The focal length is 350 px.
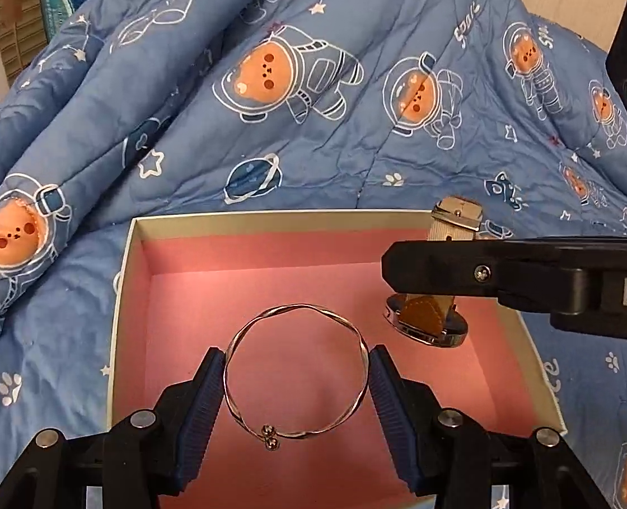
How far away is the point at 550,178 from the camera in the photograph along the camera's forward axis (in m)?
0.352

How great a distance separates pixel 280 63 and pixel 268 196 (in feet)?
0.329

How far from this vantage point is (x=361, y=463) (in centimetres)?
14.6

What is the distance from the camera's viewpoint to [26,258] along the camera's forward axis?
14.6cm

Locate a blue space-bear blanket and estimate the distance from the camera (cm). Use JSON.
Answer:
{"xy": [356, 84], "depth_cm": 25.4}

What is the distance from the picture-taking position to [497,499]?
0.133m

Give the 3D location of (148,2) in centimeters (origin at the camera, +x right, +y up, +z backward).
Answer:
(-14.4, 22.8, -21.9)

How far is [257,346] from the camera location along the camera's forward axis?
17.8cm

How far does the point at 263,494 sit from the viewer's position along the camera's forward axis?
129 mm

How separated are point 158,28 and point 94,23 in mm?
114

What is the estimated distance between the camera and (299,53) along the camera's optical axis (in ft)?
0.712

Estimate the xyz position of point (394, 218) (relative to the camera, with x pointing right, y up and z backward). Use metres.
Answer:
(0.048, 0.021, -0.198)

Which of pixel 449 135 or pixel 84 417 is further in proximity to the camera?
pixel 449 135

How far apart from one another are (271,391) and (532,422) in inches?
5.62

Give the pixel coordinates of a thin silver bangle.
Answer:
(359, 342)

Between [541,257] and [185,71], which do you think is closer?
[541,257]

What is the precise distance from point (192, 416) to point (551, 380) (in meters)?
0.231

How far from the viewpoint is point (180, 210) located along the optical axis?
233mm

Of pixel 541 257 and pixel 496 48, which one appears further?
pixel 496 48
